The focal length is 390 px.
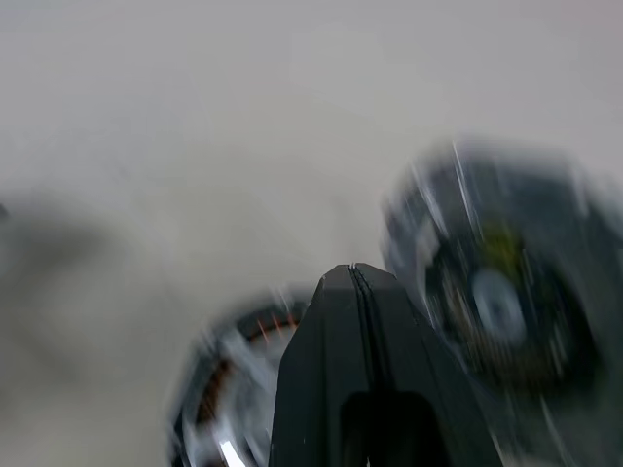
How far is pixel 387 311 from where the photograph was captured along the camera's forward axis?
0.07m

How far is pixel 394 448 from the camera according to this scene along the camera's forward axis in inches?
2.41

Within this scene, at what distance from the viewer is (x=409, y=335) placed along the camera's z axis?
0.218 ft

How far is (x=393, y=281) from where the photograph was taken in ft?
0.26

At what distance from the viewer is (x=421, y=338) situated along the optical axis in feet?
0.22

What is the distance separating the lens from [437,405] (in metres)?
0.06

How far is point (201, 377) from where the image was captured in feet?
0.45

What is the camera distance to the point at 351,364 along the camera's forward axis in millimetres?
61
